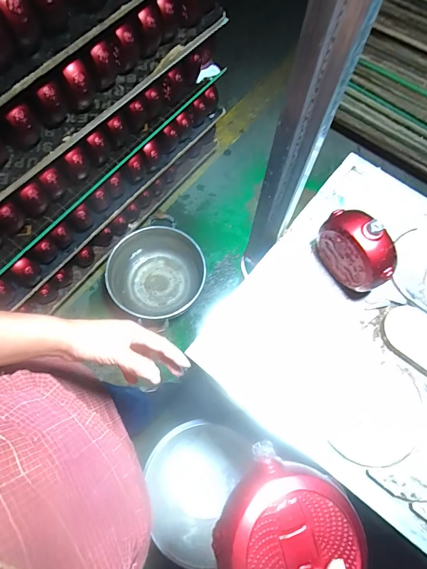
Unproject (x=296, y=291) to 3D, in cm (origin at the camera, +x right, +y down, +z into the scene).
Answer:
(14.7, 1.3, 62.8)

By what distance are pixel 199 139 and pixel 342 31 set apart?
101.6cm

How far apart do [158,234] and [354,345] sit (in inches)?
31.19

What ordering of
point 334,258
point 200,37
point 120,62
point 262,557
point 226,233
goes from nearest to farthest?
point 262,557 → point 334,258 → point 120,62 → point 200,37 → point 226,233

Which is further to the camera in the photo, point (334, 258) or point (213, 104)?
point (213, 104)

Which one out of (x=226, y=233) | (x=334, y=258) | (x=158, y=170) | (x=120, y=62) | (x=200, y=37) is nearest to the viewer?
(x=334, y=258)

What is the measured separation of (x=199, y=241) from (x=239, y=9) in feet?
2.426

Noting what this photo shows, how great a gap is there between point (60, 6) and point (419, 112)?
120.5 cm

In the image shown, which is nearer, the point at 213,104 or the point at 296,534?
the point at 296,534

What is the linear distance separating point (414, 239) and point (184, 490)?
90.4 centimetres

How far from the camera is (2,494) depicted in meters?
0.226

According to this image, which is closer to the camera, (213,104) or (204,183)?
(213,104)

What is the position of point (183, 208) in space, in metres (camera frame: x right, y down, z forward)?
(-0.122, -0.309, 1.428)

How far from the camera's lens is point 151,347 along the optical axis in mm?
437

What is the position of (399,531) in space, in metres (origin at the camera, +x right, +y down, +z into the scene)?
(0.265, 0.353, 0.502)

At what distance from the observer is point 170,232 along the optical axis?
1.210 meters

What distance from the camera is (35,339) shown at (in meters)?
0.383

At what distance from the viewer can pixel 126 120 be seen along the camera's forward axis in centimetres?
92.7

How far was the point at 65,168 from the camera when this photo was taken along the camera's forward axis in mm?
874

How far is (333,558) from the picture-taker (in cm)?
31.2

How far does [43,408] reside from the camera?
38.1cm

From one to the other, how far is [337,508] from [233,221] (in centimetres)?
120.3

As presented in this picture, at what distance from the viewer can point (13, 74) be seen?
2.065 ft
